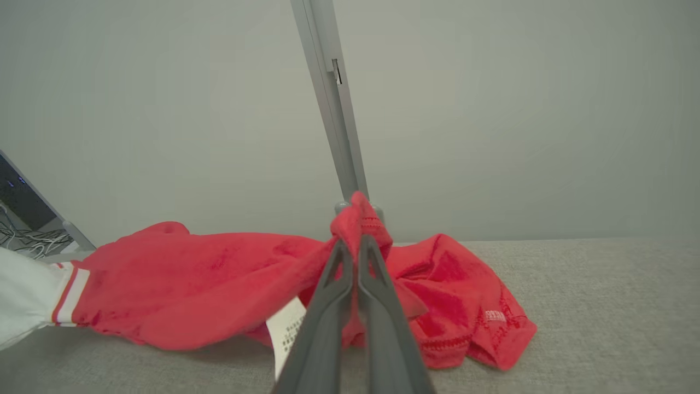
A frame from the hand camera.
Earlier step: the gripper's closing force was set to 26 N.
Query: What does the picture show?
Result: A gripper is pinching a piece of red fabric above a grey surface, with a pale panel and a metal post behind it.
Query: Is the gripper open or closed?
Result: Closed
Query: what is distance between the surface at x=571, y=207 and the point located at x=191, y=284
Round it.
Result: 56 centimetres
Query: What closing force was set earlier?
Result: 26 N
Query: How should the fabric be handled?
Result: Keep a firm pinch on it and lift slowly so it doesn't slip or snag.
